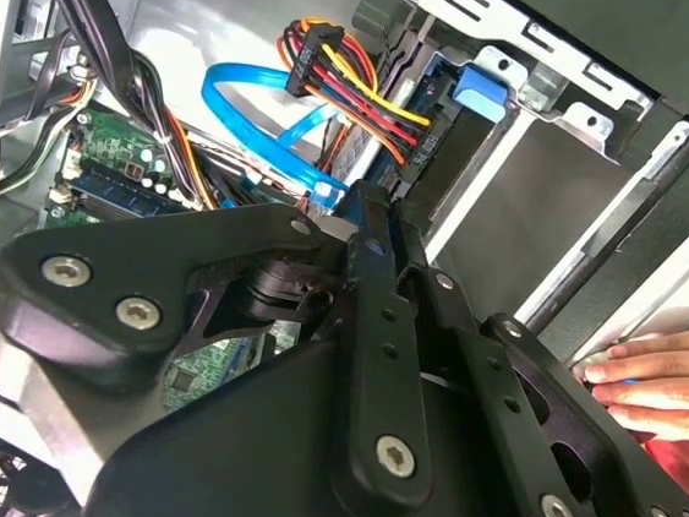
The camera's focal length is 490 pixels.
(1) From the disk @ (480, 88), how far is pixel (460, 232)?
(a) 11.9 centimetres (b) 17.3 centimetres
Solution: b
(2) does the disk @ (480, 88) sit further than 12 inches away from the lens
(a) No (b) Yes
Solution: a
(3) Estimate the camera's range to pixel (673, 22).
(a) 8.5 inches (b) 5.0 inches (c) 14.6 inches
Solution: b
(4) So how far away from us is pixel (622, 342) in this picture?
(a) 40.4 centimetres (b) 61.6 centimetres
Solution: a
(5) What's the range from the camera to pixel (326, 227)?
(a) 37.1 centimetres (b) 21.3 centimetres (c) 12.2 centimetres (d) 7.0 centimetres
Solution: c
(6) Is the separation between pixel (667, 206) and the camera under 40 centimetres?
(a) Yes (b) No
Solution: a
